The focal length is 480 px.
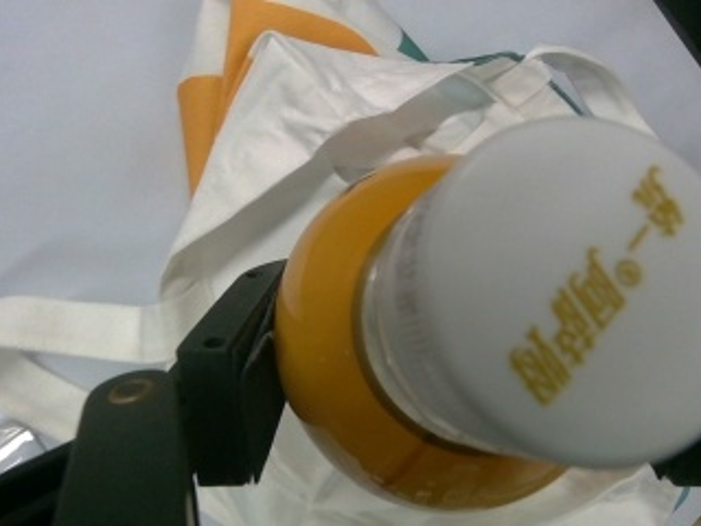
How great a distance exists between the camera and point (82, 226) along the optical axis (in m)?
0.260

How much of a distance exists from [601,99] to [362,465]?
0.289 meters

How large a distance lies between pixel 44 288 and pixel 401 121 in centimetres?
19.7

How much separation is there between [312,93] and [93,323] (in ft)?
0.436

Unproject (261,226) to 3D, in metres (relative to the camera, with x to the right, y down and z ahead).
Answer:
(-0.040, -0.016, 0.220)

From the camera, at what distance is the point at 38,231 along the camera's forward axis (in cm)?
25.6

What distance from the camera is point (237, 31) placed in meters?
0.213

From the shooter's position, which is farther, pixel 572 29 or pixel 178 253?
pixel 572 29

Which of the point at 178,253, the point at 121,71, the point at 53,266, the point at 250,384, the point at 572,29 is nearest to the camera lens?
the point at 250,384

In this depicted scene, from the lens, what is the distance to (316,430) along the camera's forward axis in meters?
0.079

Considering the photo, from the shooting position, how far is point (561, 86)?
0.308 meters

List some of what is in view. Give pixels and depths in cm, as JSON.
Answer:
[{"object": "bottle", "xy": [353, 373], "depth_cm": 7.3}, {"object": "white cap", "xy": [572, 296], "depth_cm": 4.3}, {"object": "bag", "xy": [290, 143], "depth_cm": 19.1}]

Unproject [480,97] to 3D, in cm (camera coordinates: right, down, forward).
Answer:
(7.3, -9.3, 26.1)

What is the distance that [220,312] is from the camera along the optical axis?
0.273 feet

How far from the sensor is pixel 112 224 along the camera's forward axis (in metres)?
0.262

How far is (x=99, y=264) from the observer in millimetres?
258

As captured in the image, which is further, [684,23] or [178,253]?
[684,23]

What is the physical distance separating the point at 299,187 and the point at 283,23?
0.076 m
